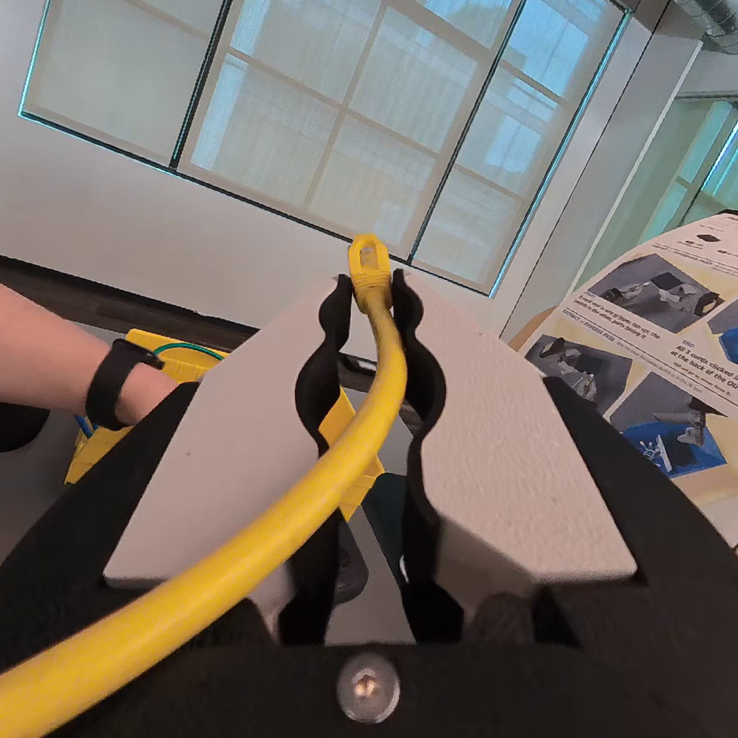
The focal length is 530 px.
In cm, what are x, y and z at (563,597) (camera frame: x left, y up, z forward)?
(-2.3, -2.6, 6.5)

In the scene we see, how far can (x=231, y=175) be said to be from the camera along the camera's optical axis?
113.63 inches

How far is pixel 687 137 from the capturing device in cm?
322.9

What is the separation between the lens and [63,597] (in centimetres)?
6.5

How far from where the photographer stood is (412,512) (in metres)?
0.078

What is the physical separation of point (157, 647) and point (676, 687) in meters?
0.054

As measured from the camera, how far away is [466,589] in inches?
2.89

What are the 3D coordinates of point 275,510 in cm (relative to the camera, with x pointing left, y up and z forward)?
(1.2, -1.8, 7.3)

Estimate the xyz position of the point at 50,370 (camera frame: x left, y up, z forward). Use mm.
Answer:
(226, 1, 379)

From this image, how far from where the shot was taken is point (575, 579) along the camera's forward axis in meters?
0.066

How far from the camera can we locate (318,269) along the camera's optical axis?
3240mm

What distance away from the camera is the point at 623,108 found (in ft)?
10.855

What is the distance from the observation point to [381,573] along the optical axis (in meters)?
0.595
